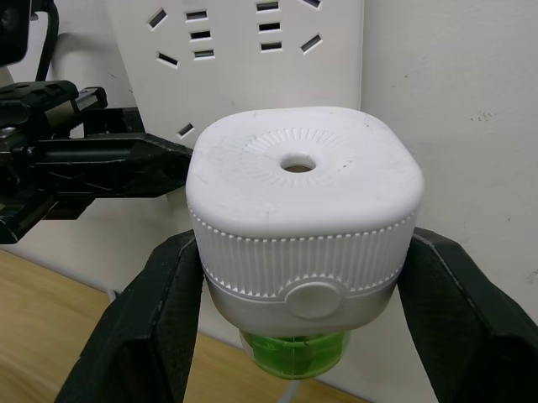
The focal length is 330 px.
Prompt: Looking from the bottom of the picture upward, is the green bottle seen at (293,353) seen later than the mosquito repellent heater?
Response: No

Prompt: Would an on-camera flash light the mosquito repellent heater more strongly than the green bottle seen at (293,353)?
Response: Yes

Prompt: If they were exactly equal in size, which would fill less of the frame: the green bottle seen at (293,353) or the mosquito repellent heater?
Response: The green bottle

